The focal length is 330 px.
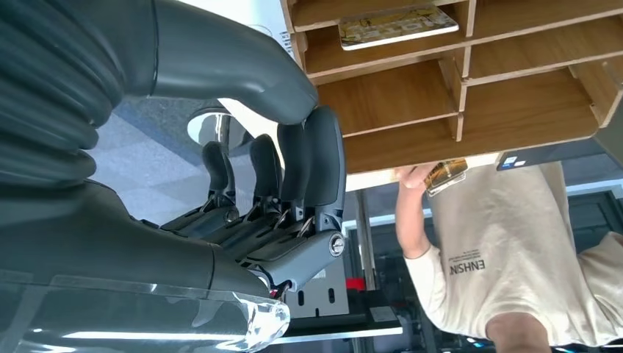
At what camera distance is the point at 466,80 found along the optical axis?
19.7 cm

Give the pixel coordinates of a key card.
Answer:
(397, 26)

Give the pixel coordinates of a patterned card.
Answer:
[445, 174]

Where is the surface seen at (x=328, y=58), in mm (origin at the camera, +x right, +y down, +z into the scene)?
(10, -69, 194)

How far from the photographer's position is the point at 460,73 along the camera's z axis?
0.198m

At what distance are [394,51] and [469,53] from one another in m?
0.043

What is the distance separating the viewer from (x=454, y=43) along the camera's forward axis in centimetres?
17.8

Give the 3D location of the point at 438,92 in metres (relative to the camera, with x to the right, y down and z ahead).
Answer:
(0.087, -0.057, 0.224)

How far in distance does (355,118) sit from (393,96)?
30 millimetres

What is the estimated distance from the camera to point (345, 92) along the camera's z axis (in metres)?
0.240

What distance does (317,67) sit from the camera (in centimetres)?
19.3

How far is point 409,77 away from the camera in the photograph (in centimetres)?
23.4

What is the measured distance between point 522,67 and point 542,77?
6.5 cm

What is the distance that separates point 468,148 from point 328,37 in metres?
0.124

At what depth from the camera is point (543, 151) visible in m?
0.557

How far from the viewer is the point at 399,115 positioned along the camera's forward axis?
223 millimetres
